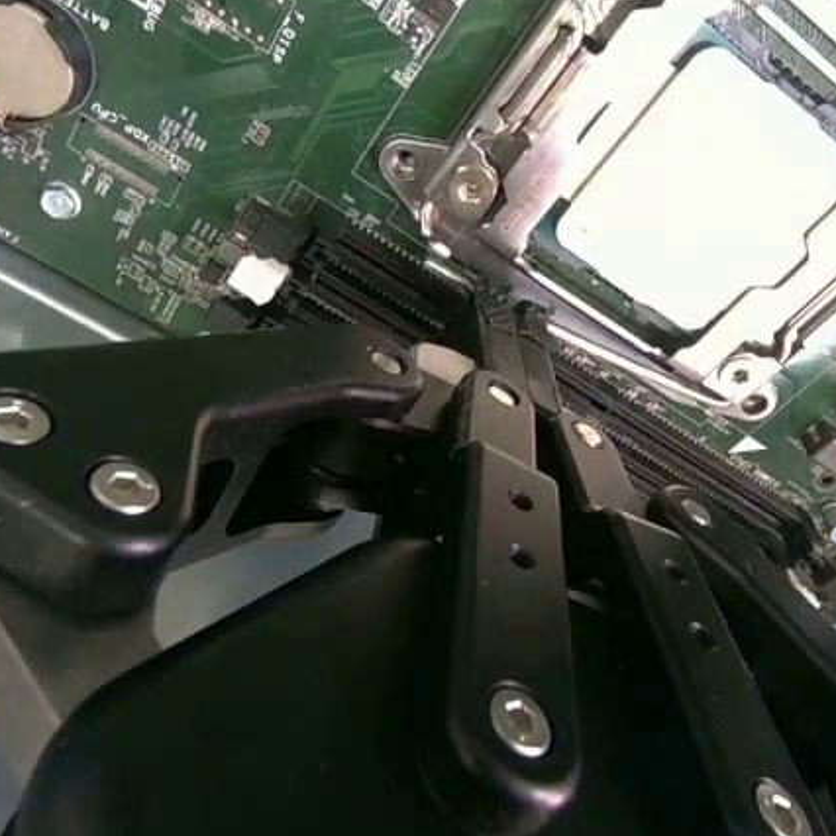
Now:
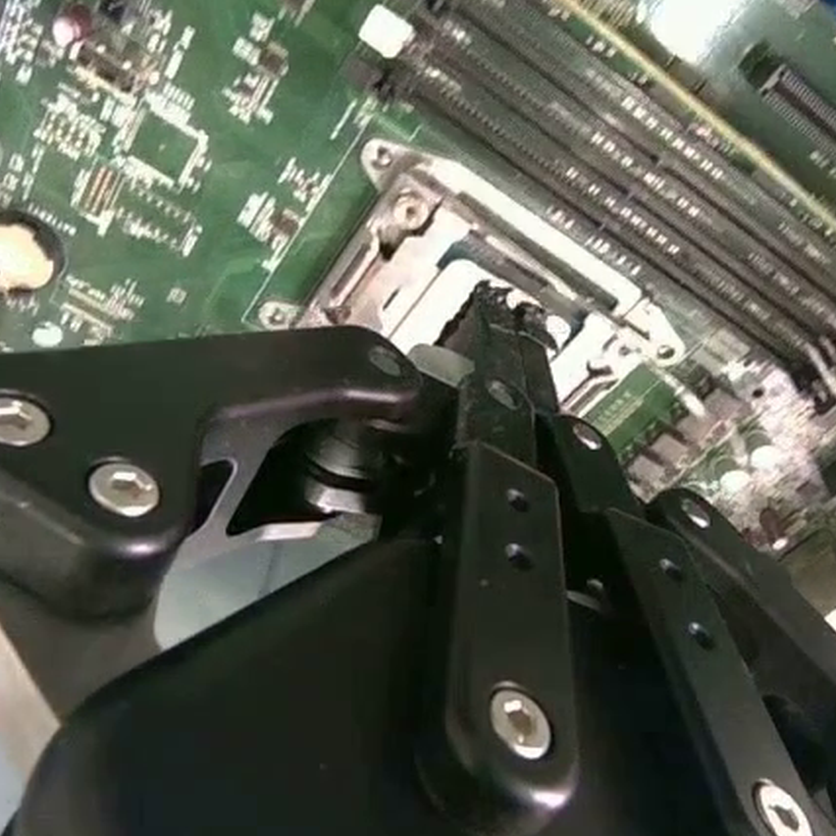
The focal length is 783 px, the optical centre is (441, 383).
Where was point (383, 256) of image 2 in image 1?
[591, 46]
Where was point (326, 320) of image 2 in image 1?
[483, 165]
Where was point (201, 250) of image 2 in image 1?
[300, 52]
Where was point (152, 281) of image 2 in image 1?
[221, 109]
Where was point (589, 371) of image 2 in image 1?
out of view
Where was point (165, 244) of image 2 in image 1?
[247, 43]
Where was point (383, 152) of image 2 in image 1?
out of view
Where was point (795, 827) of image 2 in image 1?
on the gripper
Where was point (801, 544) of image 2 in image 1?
out of view
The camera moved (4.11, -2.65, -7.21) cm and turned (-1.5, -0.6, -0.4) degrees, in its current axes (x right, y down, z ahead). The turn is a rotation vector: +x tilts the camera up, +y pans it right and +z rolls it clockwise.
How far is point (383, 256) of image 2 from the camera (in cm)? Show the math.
In image 1: (591, 46)
Lens distortion: small
With the camera's turn undone = (591, 46) rotated by (1.5, 0.6, 0.4) degrees = (604, 22)
Disparity in y = 22 − 256 = -234 px
Pixels from centre = 22 − 383 = -361 px
Depth = (focal length × move down − pixels from centre × move ahead) / disparity = (783 × (-2.65) − (-361) × (-7.21)) / (-234) = (-2074.95 − 2602.81) / (-234) = -4677.76 / (-234) = 20.0 cm
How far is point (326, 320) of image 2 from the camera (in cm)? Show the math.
In image 1: (483, 165)
Lens distortion: small
With the camera's turn undone = (483, 165) rotated by (1.5, 0.6, 0.4) degrees = (493, 143)
Disparity in y = 143 − 320 = -177 px
Pixels from centre = 143 − 383 = -240 px
Depth = (focal length × move down − pixels from centre × move ahead) / disparity = (783 × (-2.65) − (-240) × (-7.21)) / (-177) = (-2074.95 − 1730.4) / (-177) = -3805.35 / (-177) = 21.5 cm
